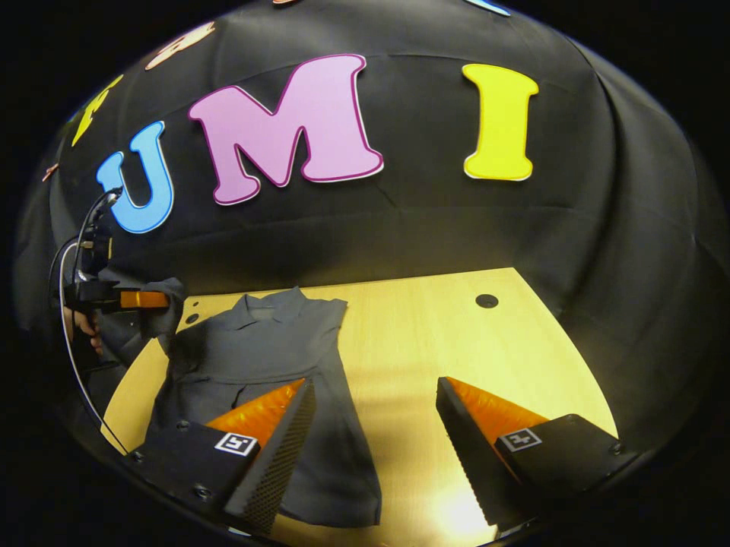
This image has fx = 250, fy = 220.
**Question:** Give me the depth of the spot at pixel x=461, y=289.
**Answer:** 24.1 inches

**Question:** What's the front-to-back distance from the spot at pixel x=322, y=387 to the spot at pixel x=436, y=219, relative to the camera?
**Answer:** 6.4 inches

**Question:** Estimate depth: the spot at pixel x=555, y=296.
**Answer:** 24.6 inches

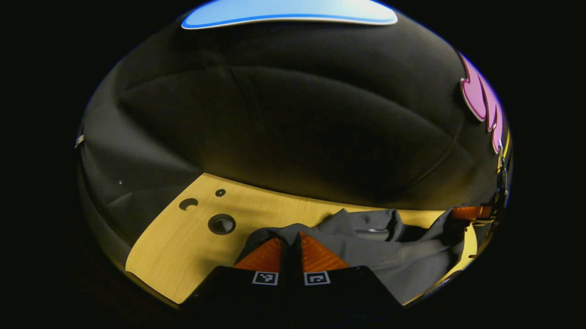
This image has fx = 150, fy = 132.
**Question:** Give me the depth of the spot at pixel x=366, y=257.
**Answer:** 6.8 inches

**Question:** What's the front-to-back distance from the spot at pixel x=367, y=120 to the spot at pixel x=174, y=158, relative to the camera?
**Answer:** 4.9 inches

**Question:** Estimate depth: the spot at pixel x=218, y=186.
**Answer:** 12.4 inches

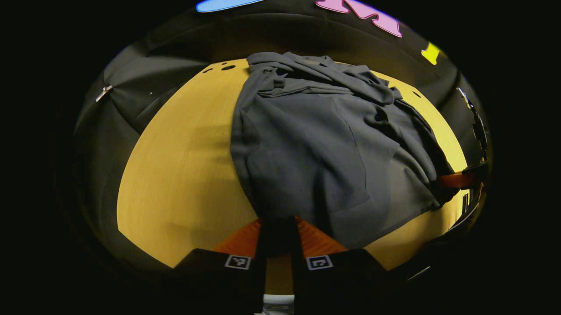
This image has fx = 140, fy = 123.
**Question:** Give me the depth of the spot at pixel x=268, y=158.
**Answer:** 6.8 inches

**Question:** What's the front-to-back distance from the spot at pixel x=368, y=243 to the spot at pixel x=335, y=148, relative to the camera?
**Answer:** 2.5 inches

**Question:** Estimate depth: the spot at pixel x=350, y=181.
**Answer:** 5.7 inches

